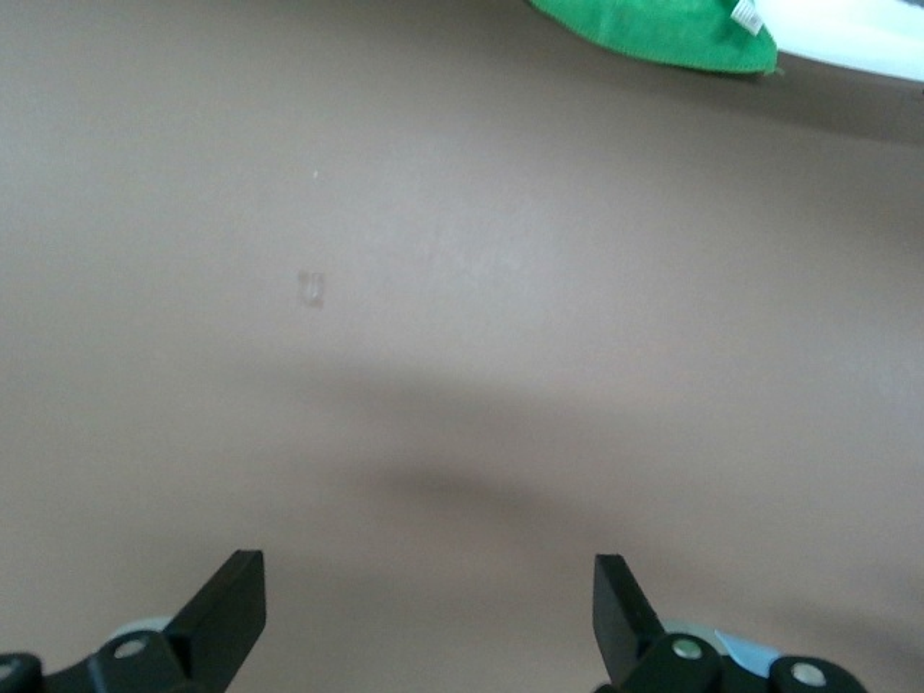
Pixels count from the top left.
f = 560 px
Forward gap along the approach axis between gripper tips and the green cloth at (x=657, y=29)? 0.29 meters
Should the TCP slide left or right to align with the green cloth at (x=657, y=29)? right
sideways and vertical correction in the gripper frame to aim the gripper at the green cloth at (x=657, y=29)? right 0.16 meters and up 0.29 meters
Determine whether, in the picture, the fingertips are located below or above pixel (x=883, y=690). above
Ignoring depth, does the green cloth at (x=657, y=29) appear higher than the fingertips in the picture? yes
